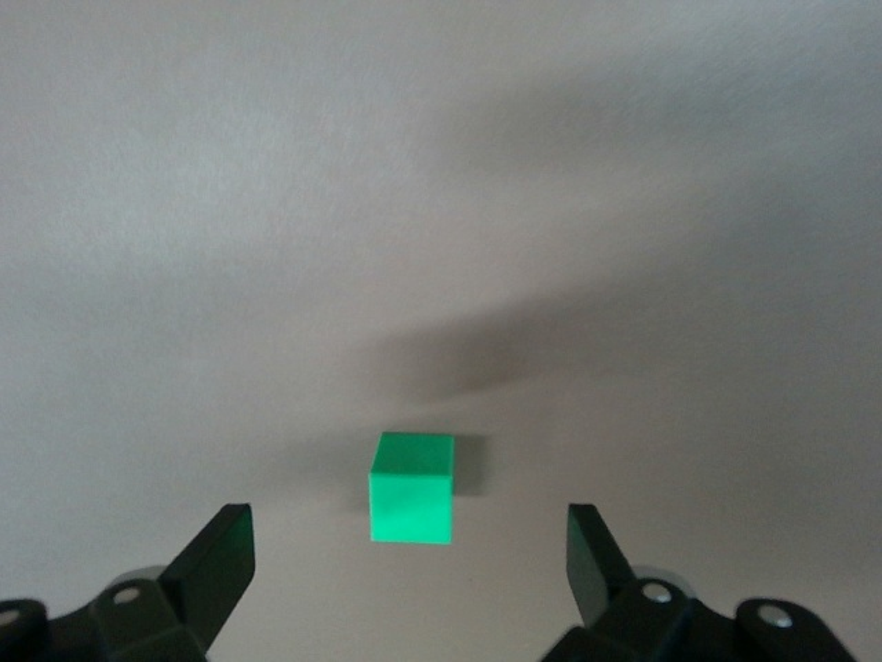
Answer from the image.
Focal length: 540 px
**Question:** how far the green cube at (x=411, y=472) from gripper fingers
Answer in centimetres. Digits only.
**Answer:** 5.8

